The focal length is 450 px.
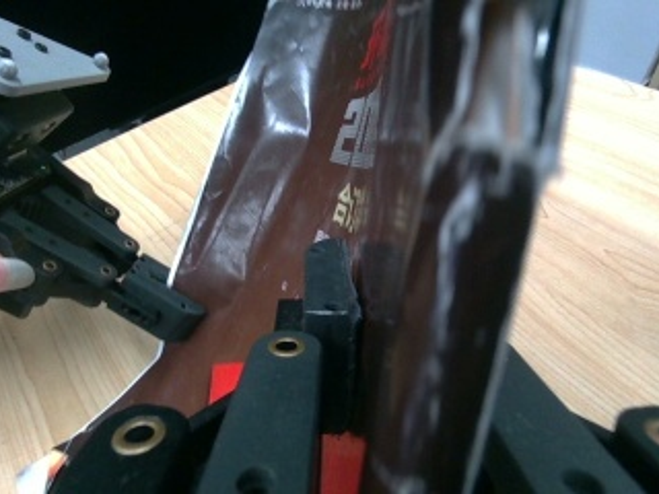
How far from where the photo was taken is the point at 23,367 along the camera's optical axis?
0.241m

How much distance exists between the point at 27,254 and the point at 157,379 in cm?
9.0

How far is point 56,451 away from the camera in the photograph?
206 mm

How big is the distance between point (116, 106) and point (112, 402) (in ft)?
4.506

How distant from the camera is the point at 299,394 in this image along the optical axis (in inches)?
2.46

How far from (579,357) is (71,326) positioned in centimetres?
27.6

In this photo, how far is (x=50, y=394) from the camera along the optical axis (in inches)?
9.01

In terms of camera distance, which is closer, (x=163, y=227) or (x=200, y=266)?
(x=200, y=266)

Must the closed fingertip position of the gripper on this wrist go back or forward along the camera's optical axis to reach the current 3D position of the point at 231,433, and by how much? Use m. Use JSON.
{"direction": "back", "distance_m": 0.057}

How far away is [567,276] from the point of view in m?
0.251

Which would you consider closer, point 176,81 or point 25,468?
point 25,468

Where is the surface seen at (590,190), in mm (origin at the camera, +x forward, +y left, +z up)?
(296, -170, 37)

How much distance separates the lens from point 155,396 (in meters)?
0.219

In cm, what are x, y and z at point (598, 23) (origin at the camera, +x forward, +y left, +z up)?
(130.7, -77.5, 64.5)

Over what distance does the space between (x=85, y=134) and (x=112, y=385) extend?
1.358 m

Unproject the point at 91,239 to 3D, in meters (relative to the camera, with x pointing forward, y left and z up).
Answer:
(0.208, 0.113, 0.003)

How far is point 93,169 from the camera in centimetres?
37.1

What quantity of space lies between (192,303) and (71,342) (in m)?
0.096

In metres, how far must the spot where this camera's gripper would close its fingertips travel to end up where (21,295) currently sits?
0.143

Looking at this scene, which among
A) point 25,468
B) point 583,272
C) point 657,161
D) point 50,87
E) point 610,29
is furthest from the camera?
point 610,29

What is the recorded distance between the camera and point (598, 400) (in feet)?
0.671

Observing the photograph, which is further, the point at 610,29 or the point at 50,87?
the point at 610,29

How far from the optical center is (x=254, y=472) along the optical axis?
0.164ft

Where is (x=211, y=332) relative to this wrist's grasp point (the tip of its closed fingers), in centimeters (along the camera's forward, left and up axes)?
(9.8, 6.2, -3.2)

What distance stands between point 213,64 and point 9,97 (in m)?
1.499

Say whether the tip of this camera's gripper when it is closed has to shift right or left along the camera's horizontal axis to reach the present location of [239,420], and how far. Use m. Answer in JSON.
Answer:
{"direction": "left", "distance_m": 0.017}

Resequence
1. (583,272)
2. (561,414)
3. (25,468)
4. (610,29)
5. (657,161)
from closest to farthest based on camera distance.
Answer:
(561,414), (25,468), (583,272), (657,161), (610,29)
